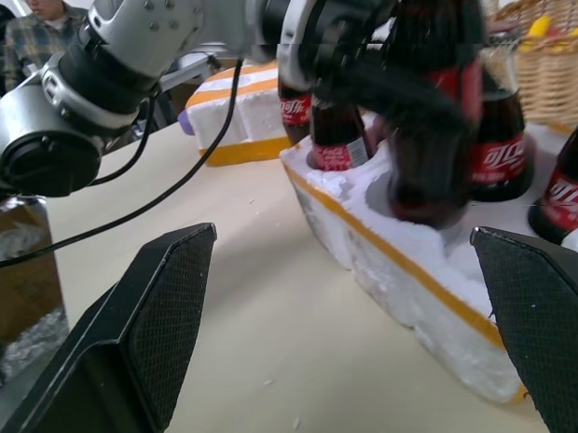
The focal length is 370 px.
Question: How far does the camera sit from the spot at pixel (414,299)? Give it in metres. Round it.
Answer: about 0.24 m

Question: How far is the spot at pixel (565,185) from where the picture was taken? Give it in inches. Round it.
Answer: about 8 in

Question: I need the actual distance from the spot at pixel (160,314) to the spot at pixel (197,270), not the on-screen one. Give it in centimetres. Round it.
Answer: about 2 cm

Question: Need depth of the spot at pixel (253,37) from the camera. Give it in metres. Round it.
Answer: about 0.22 m

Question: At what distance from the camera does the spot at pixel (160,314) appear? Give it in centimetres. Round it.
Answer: about 7 cm

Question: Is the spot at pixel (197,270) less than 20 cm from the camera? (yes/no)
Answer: yes

